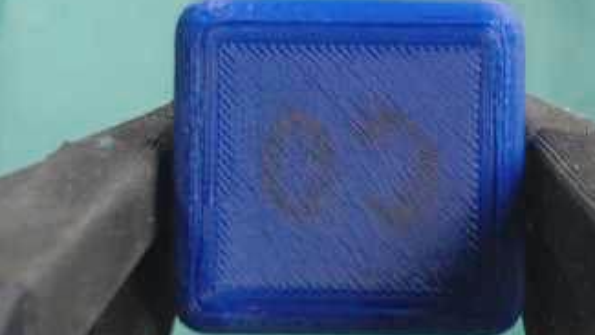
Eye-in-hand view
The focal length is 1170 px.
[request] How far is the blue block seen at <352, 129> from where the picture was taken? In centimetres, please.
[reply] 14.1 centimetres
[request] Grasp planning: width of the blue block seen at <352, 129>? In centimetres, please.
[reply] 4.2 centimetres
